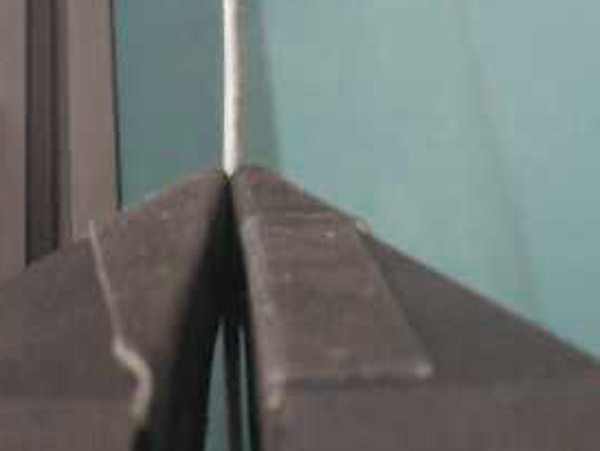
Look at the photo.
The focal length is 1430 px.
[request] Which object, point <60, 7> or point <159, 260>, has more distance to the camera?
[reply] point <60, 7>
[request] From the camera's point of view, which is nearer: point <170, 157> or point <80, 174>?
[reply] point <80, 174>
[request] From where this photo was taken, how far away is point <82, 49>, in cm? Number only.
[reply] 20.8
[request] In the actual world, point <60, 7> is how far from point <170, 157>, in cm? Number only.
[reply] 3.7
